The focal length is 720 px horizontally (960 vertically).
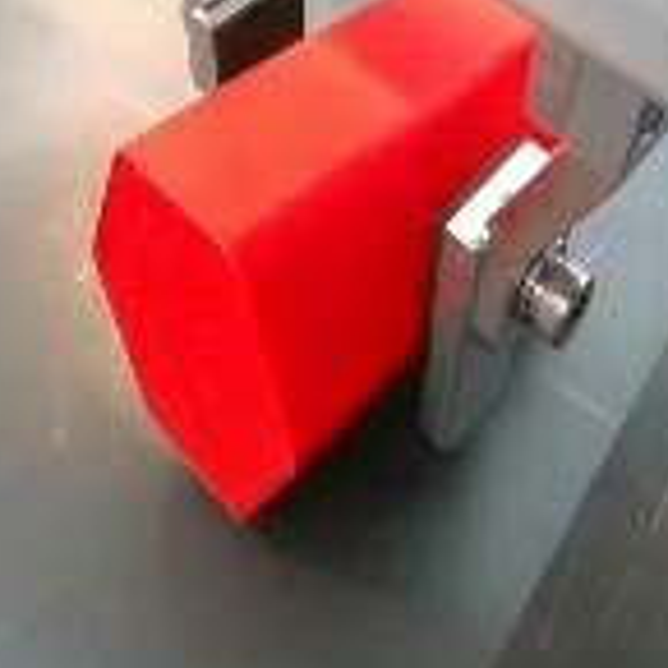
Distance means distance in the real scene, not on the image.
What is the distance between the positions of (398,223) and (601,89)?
36mm

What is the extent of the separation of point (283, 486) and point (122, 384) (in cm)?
4.0

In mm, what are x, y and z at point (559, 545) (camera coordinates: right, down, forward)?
(39, 28, 123)

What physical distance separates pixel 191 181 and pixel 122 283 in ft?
0.09

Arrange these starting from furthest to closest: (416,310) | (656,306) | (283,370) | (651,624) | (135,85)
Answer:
1. (135,85)
2. (656,306)
3. (416,310)
4. (283,370)
5. (651,624)

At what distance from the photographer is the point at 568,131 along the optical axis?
11.8 centimetres

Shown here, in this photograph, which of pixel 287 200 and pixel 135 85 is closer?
pixel 287 200

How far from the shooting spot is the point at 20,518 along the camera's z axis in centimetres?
13.0

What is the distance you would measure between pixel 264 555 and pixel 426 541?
0.099 feet

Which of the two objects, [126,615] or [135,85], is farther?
[135,85]

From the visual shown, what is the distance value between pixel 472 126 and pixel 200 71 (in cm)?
6.3

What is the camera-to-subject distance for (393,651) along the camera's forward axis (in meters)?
0.12

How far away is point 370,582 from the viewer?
0.417 feet

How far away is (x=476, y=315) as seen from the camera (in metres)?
0.12

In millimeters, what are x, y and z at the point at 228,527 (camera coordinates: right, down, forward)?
(-20, 27, 132)

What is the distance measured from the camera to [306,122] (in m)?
0.13

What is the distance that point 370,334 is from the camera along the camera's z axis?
0.13 metres

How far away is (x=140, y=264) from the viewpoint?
0.417 ft

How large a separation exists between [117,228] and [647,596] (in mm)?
97

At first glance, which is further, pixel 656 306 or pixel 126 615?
pixel 656 306

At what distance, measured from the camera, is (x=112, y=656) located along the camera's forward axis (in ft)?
0.38

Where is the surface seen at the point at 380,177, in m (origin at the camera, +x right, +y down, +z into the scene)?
(0.008, -0.019, 0.123)

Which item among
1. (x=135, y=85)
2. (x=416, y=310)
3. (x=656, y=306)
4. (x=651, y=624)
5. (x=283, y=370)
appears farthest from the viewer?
(x=135, y=85)
